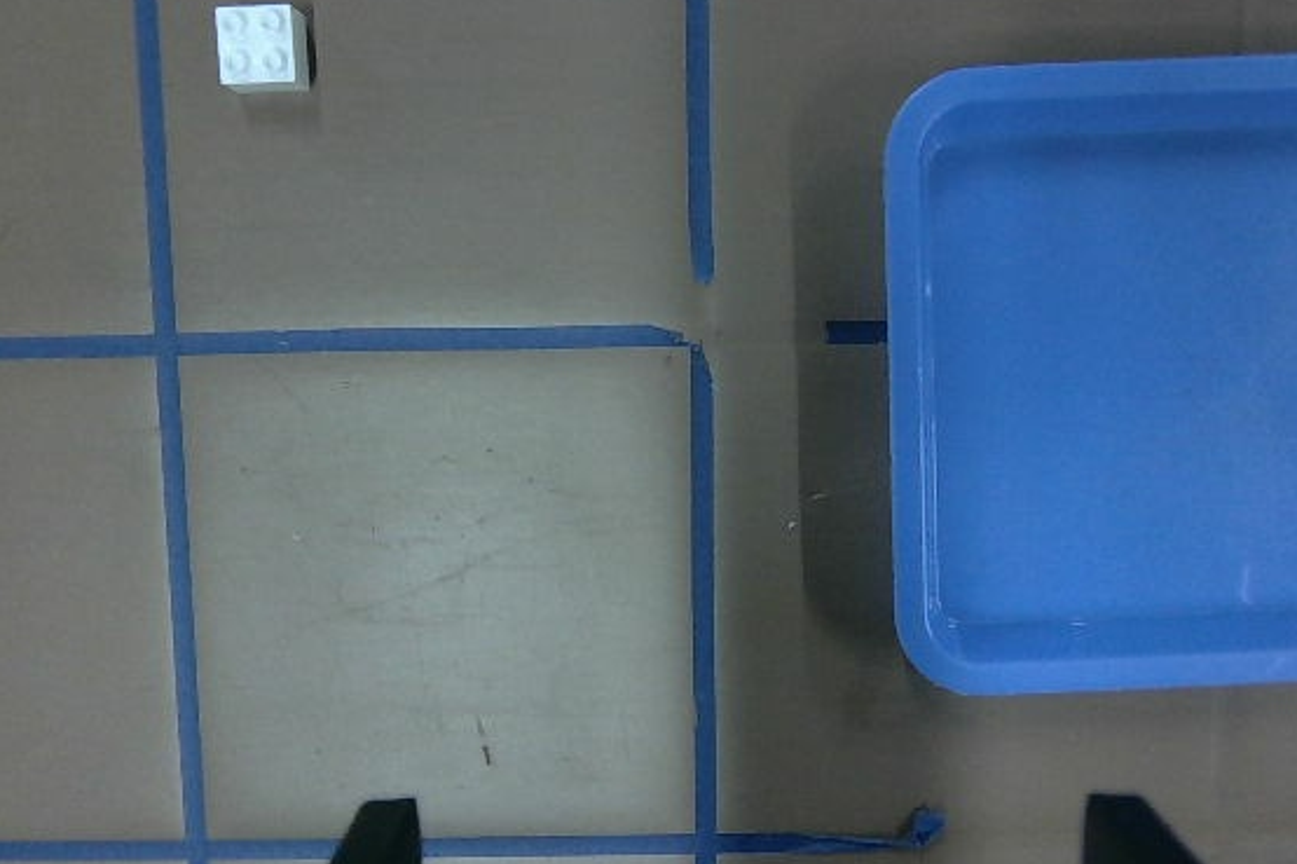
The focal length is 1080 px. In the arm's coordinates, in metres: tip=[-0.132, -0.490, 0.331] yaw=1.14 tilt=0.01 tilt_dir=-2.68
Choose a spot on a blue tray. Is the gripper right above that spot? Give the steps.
Blue tray: at (1153, 261)
Where the gripper would land: (707, 471)
Error right in the image ~ 0.197 m
Error up in the image ~ 0.093 m
Image right, in the arm's axes = (cos(yaw), sin(yaw)) = (cos(1.14), sin(1.14)) = (0.418, 0.909)
Image up, in the arm's axes = (-sin(yaw), cos(yaw)) = (-0.909, 0.418)
Move = error right * image right + error up * image up = 0.197 * (0.418, 0.909) + 0.093 * (-0.909, 0.418) = (-0.002, 0.218) m
New position = tip + move = (-0.132, -0.490) + (-0.002, 0.218) = (-0.134, -0.272) m
Length of the move = sqrt((-0.002)**2 + 0.218**2) = 0.218 m
Lined up (within 0.02 m)? 0.218 >= 0.02, so no
